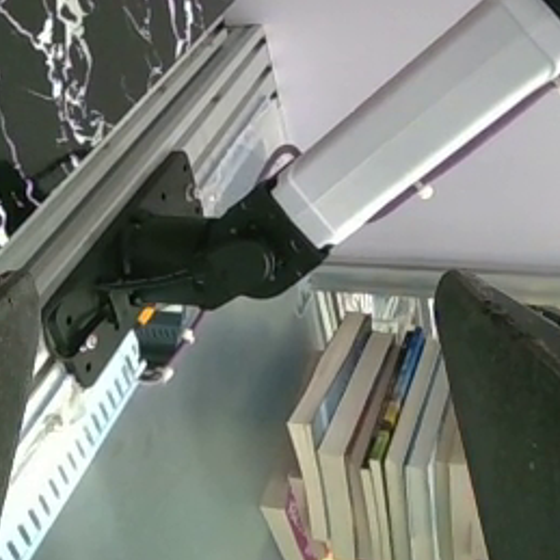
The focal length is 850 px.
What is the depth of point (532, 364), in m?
0.100
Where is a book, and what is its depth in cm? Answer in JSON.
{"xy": [364, 381], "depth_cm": 89.0}
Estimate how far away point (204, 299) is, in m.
0.555
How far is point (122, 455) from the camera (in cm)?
60.1
